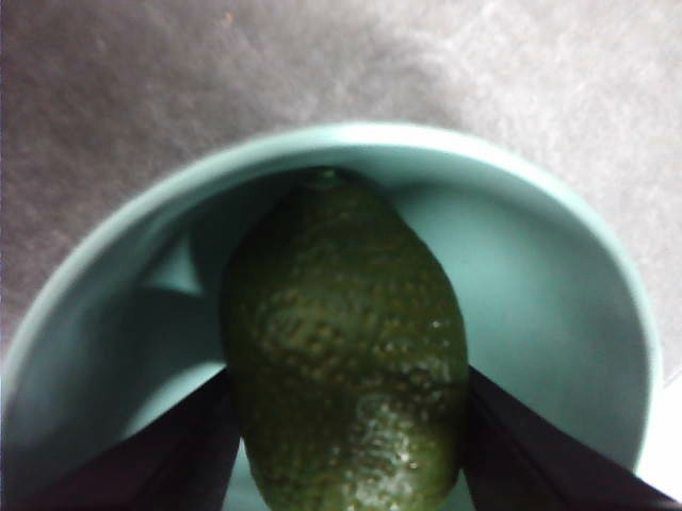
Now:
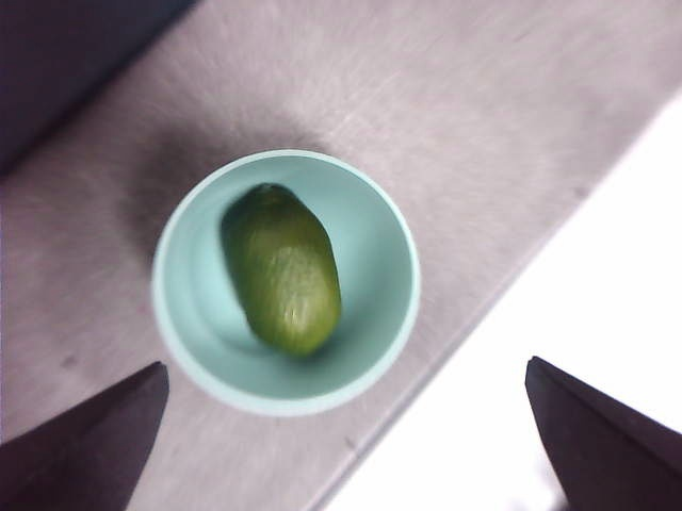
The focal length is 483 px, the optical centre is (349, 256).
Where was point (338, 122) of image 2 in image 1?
[467, 18]
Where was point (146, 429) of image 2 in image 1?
on the gripper
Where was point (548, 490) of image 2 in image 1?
out of view
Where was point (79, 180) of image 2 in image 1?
out of view
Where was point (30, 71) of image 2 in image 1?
out of view
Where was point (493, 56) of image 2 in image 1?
out of view
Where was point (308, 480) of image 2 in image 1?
out of view
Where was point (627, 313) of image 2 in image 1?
out of view
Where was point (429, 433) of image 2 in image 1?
out of view
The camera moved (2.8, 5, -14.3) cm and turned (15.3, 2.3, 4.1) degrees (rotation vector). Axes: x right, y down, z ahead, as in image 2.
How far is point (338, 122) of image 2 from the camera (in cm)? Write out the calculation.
Same point in image 1: (467, 18)
Lens distortion: small
Without the rotation = (467, 18) rotated by (-15.3, -2.3, -4.1) degrees = (426, 158)
Shift in x = 426 - 338 = 88 px
Pixels from centre = 426 - 349 = 77 px
Depth = (focal length * move right - pixels from centre * move ahead) / shift = (483 * 2.8 - 77 * (-14.3)) / 88 = (1352.4 - (-1101.1)) / 88 = 2453.5 / 88 = 27.9 cm
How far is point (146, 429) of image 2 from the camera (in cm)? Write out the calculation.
Same point in image 1: it moves with the camera, so can't triangulate
Depth by eye: about 11.0 cm
